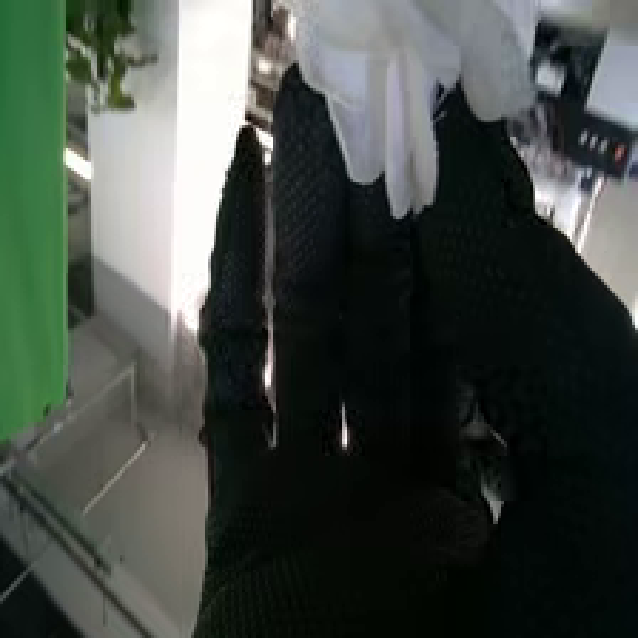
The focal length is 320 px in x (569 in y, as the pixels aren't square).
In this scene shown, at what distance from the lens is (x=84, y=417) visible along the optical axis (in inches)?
94.21

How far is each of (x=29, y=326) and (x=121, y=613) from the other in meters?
1.292

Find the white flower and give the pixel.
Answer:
[383, 101]

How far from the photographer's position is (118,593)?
1900 millimetres

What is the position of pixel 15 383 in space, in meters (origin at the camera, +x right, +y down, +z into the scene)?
(-1.014, 0.124, 1.057)

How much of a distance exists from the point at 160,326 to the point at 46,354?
5.139 ft

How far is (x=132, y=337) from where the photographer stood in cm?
276.1

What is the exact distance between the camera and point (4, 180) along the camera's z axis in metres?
0.907

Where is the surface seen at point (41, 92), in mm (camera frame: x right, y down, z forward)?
(-823, -369, 935)

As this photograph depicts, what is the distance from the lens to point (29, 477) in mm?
2044

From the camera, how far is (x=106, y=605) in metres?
1.914

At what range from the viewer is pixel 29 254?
3.281 ft

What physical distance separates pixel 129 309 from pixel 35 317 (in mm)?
1794

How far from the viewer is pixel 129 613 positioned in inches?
73.12

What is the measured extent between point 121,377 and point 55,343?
169.5 centimetres
